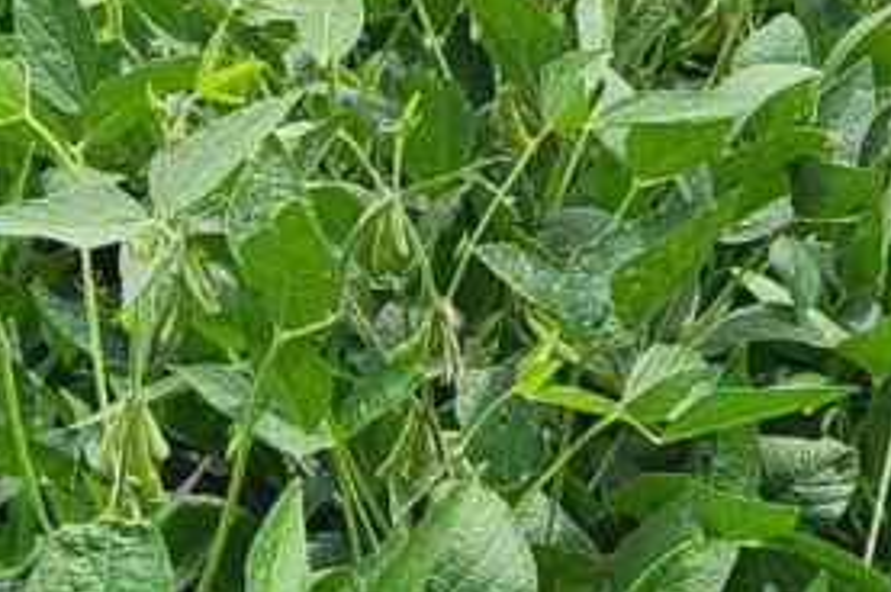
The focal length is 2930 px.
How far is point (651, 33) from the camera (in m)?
1.72
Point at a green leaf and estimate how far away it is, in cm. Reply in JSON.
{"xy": [744, 407], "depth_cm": 137.4}
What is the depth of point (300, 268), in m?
1.35
